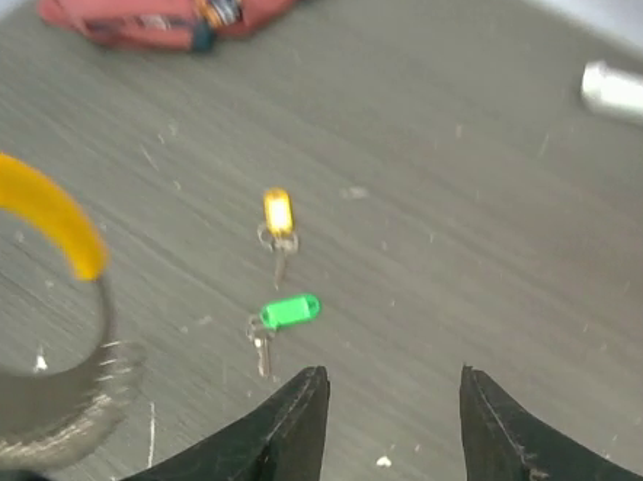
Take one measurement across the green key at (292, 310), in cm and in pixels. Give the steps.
True size ≈ 5.0 cm
Endpoints: (260, 319), (321, 303)
Size in pixels = √((321 - 260)² + (319 - 303)²) = 63 px
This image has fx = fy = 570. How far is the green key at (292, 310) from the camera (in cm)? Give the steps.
Distance from the camera = focal length · true size / size in pixels = 570 · 5.0 / 63 = 45.2 cm
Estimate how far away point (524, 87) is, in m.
0.57
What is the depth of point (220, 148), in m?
0.53
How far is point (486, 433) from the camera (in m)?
0.10
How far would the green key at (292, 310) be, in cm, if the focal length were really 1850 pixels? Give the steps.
Distance from the camera = focal length · true size / size in pixels = 1850 · 5.0 / 63 = 146.8 cm
